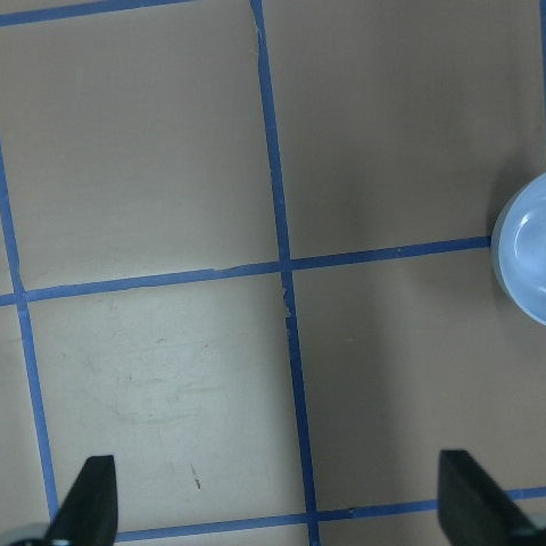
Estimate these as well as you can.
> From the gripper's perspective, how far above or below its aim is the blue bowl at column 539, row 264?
32 mm up
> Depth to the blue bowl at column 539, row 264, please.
467 mm
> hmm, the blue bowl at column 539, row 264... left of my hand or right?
Right
